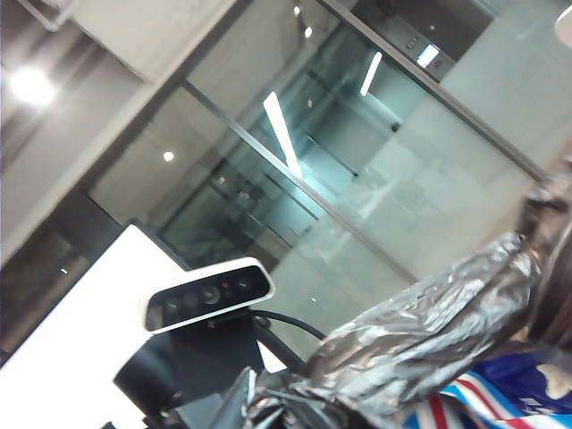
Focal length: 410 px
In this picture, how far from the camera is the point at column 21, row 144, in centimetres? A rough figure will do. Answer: roughly 276 centimetres
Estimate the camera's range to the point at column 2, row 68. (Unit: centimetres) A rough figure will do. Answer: roughly 246 centimetres
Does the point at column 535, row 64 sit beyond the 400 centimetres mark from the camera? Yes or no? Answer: no
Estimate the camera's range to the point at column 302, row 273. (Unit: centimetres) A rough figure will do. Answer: roughly 297 centimetres
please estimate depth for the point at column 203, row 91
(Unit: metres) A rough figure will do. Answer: roughly 3.08 metres
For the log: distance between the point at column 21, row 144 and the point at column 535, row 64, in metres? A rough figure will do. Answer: roughly 3.52 metres
